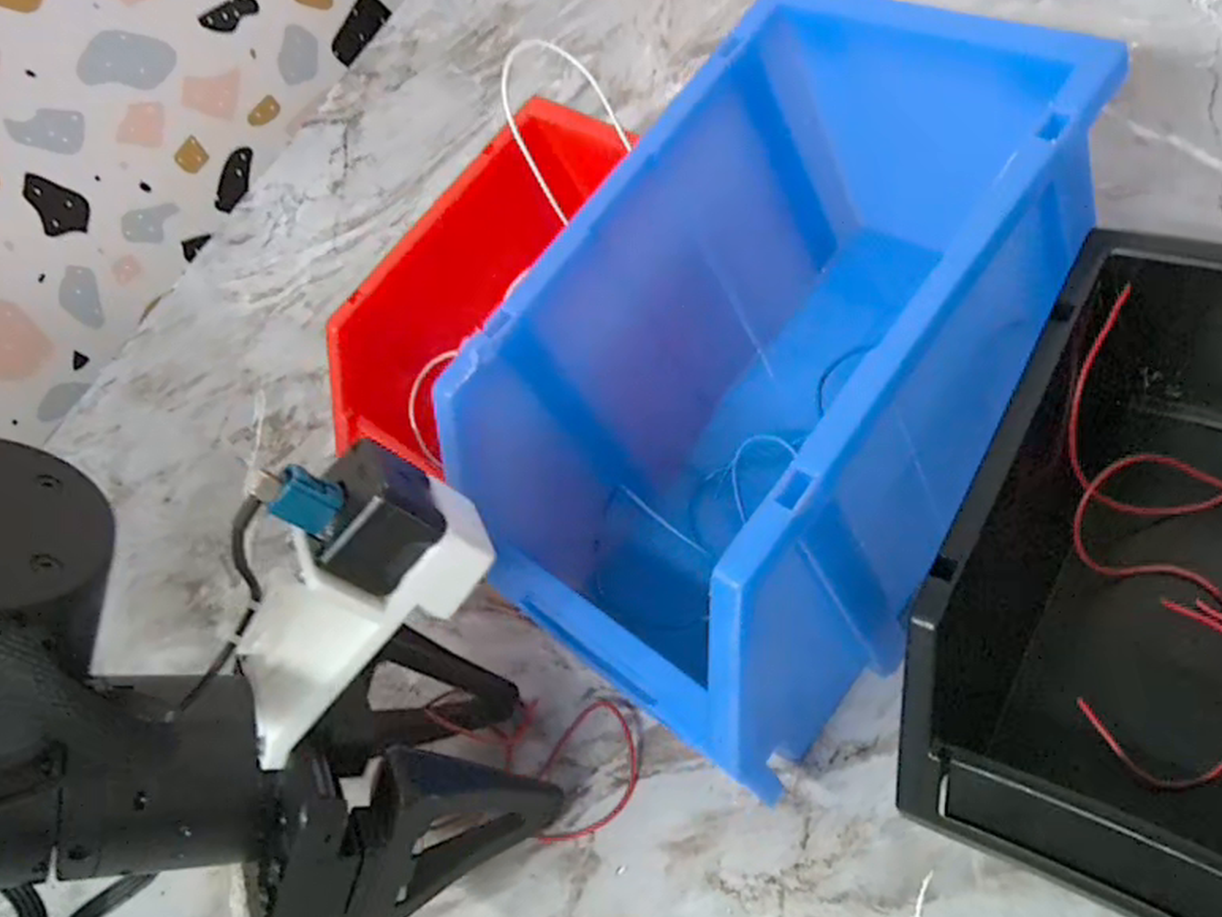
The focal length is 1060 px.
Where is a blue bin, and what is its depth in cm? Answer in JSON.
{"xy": [722, 404], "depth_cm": 46.0}
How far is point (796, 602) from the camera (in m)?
0.325
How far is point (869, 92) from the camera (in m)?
0.416
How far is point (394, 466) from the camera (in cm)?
31.9
